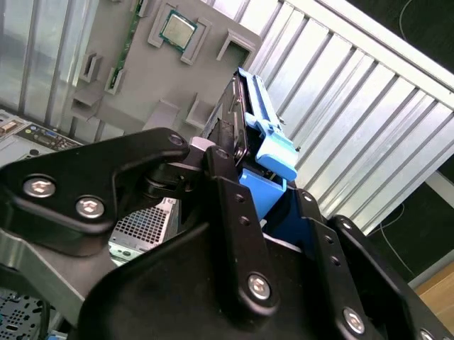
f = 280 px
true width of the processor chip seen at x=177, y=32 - 3.7 centimeters
